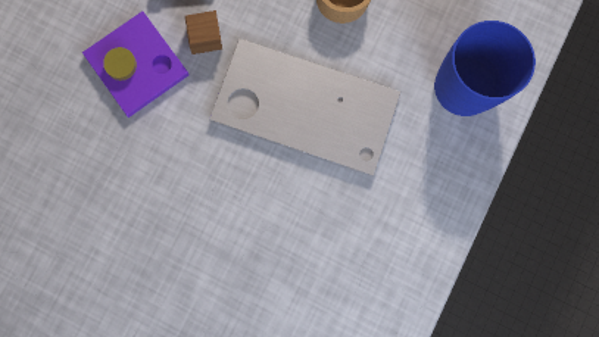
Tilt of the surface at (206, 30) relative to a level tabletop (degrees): 0
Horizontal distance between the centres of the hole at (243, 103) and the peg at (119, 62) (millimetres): 132
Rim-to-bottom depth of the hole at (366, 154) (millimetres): 4
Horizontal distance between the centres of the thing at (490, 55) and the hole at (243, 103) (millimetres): 228
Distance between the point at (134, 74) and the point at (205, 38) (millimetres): 83
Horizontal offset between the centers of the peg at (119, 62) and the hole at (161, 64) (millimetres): 42
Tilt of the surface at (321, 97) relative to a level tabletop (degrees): 0
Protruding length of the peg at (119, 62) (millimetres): 11
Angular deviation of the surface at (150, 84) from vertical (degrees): 89
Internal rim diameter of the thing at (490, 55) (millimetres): 70
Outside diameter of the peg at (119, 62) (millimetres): 32
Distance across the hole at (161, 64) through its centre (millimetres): 20
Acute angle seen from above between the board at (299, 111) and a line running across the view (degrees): 19
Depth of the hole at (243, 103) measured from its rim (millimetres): 6
